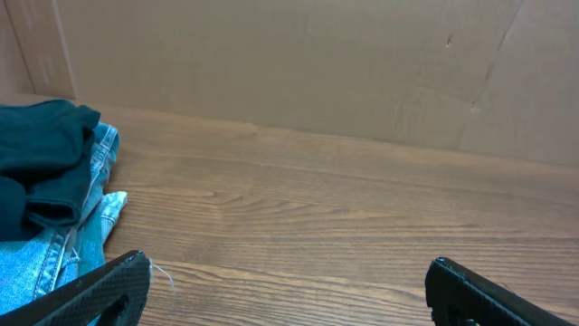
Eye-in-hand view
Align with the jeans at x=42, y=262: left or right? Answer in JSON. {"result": "left"}
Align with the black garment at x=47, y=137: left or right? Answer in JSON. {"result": "left"}
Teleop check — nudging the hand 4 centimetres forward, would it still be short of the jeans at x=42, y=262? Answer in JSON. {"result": true}
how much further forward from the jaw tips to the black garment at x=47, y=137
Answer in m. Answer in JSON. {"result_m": 0.189}
